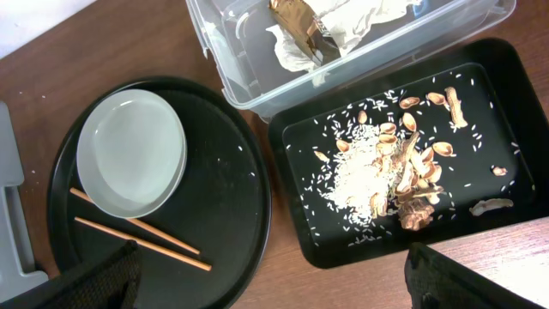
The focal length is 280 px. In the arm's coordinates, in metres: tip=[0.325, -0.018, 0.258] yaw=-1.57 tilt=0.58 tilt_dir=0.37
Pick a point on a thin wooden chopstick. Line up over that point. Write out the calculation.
Thin wooden chopstick: pixel (101, 227)
Going straight down, the gripper lands at: (322, 205)
Offset right in the picture ≈ -0.333 m
Offset up in the picture ≈ -0.042 m
Picture right, in the arm's axes = (cos(yaw), sin(yaw)) = (cos(-1.57), sin(-1.57)) = (0.001, -1.000)
Picture up, in the arm's axes = (-sin(yaw), cos(yaw)) = (1.000, 0.001)
Move = offset right · picture right + offset up · picture up = -0.333 · (0.001, -1.000) + (-0.042) · (1.000, 0.001) = (-0.042, 0.333) m
Goal = tip + move = (0.325, -0.018) + (-0.042, 0.333) = (0.283, 0.315) m
Distance to move = √((-0.042)² + 0.333²) = 0.336 m
Lined up before the move (within 0.02 m)? 0.336 ≥ 0.02, so no
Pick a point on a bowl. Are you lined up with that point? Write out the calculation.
Bowl: pixel (132, 142)
Going straight down, the gripper lands at: (322, 205)
Offset right in the picture ≈ -0.284 m
Offset up in the picture ≈ 0.087 m
Picture right, in the arm's axes = (cos(yaw), sin(yaw)) = (cos(-1.57), sin(-1.57)) = (0.001, -1.000)
Picture up, in the arm's axes = (-sin(yaw), cos(yaw)) = (1.000, 0.001)
Move = offset right · picture right + offset up · picture up = -0.284 · (0.001, -1.000) + 0.087 · (1.000, 0.001) = (0.087, 0.284) m
Goal = tip + move = (0.325, -0.018) + (0.087, 0.284) = (0.412, 0.266) m
Distance to move = √(0.087² + 0.284²) = 0.297 m
Lined up (within 0.02 m)? 0.297 ≥ 0.02, so no
